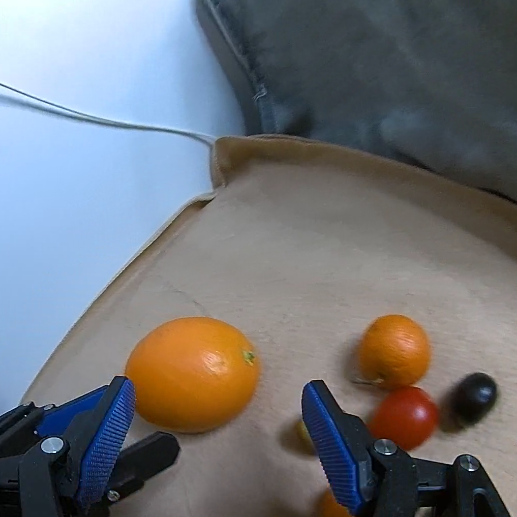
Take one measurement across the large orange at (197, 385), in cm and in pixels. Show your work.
Real size ≈ 6.1 cm
Edges: (175, 319), (212, 428)
Size in pixels = √((212 − 175)² + (428 − 319)²) = 115 px
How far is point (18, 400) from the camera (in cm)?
26.2
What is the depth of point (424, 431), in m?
0.103
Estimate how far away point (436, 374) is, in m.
0.127
